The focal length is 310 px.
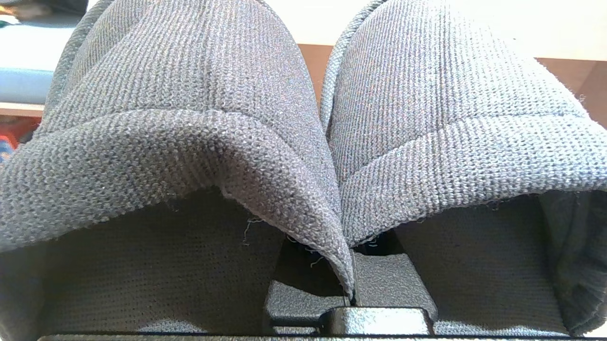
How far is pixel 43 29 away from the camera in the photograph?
743 millimetres

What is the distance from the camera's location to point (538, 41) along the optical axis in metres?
0.540

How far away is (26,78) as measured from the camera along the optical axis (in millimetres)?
652

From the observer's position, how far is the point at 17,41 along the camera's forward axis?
0.688 meters

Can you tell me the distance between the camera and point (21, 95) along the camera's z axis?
26.59 inches

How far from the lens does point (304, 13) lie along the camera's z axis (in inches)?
20.76
